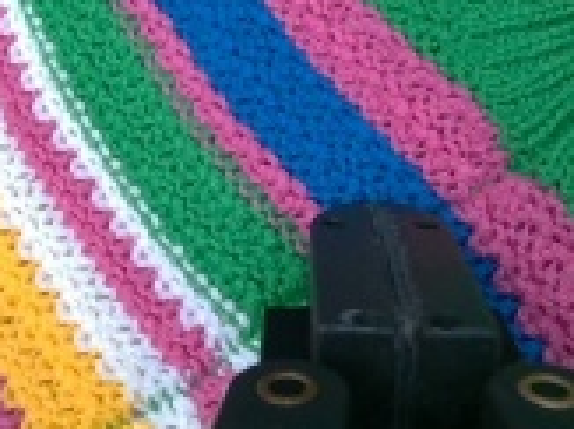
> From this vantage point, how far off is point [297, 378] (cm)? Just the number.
6.9
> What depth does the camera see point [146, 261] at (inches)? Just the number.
4.6
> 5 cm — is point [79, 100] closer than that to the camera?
No
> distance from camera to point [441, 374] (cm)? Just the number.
7.2
